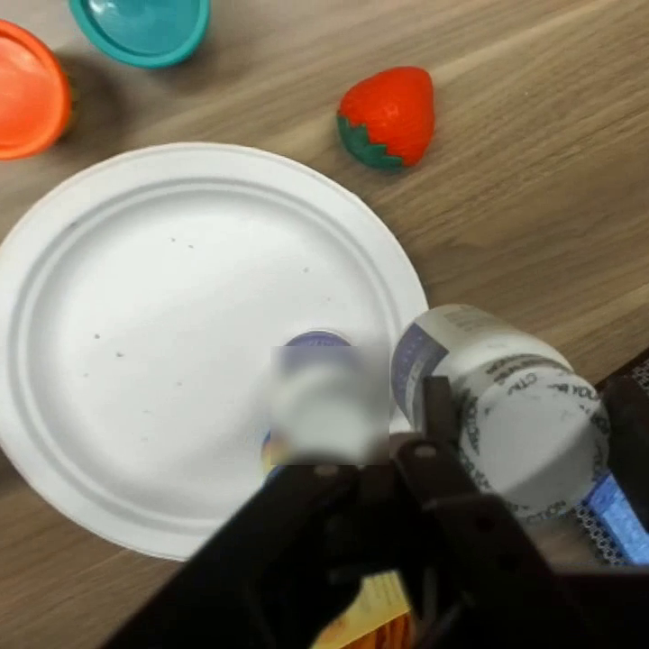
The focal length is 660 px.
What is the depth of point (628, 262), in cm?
38.4
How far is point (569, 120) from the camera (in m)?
0.35
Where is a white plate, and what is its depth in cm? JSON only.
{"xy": [196, 251], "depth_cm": 32.9}
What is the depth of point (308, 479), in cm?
11.4
